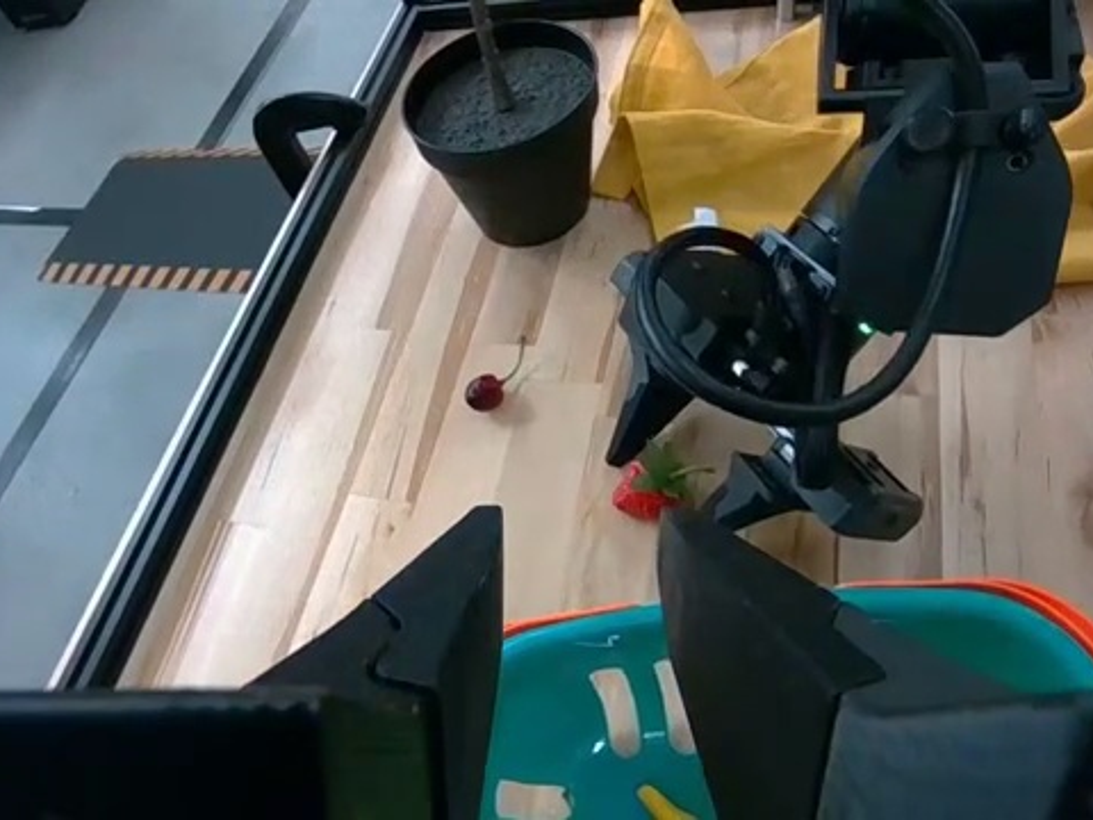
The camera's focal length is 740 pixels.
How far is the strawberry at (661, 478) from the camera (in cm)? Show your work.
Physical size ~ 3.7 cm
Opposite edges: (635, 515), (677, 456)
Size in the image = sqrt((677 - 635)**2 + (515 - 456)**2) = 72 px
Distance = focal length * physical size / size in the image = 740 * 3.7 / 72 = 38.0 cm
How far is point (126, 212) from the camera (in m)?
2.091
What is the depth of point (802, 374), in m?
0.277
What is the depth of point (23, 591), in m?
1.497
